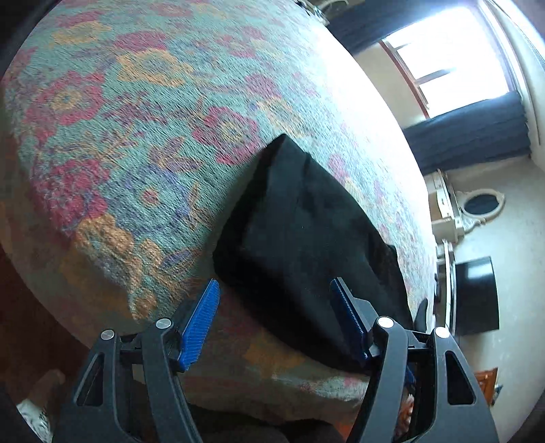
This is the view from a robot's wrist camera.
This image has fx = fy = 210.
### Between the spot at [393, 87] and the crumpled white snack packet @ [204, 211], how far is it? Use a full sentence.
I can't find the crumpled white snack packet in this picture.

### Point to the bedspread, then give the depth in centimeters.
[136, 136], 12.6 centimetres

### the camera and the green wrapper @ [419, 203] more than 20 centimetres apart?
There isn't a green wrapper in this view.

